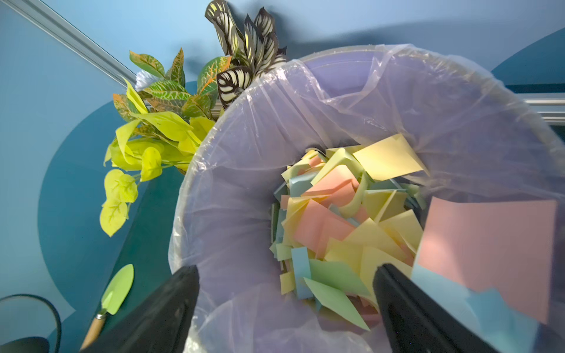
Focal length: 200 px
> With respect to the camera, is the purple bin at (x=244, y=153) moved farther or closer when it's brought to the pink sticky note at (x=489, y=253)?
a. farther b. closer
b
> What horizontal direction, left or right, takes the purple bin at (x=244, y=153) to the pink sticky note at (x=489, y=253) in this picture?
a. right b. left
a
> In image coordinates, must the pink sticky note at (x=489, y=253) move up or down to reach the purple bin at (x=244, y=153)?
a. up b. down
a
